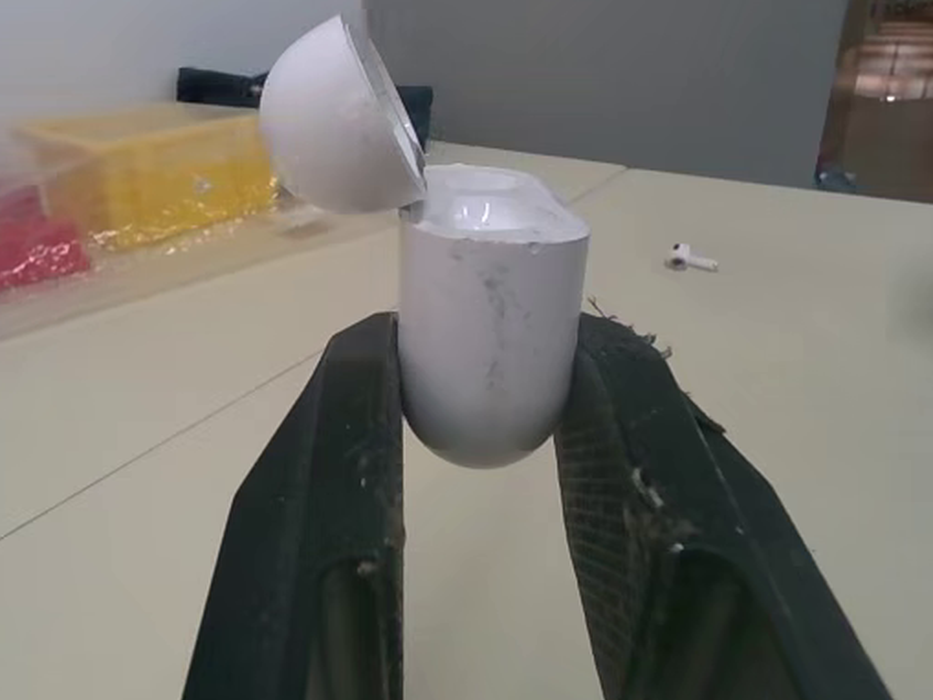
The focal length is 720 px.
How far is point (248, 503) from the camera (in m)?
0.07
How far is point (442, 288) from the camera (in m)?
0.07
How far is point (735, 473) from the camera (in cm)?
6.4
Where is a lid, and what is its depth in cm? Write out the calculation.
Position in the image: (336, 127)
Endpoints: (302, 39), (369, 212)
Size in the image = √((369 − 302)² + (212 − 39)²) = 186 px
Real size ≈ 2.0 cm
Distance = focal length × real size / size in the image = 720 × 2.0 / 186 = 7.7 cm
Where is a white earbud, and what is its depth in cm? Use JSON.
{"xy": [682, 259], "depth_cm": 42.9}
